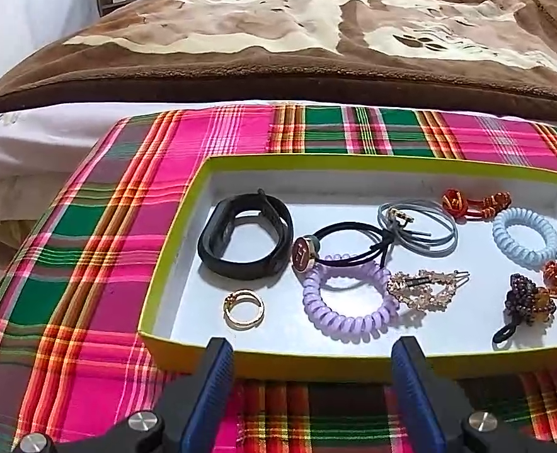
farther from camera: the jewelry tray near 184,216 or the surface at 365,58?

surface at 365,58

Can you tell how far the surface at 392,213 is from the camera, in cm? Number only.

24.5

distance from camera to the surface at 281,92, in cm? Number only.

50.6

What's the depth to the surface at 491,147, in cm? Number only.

32.6

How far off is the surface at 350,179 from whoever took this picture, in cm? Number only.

27.1

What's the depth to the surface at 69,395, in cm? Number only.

17.3

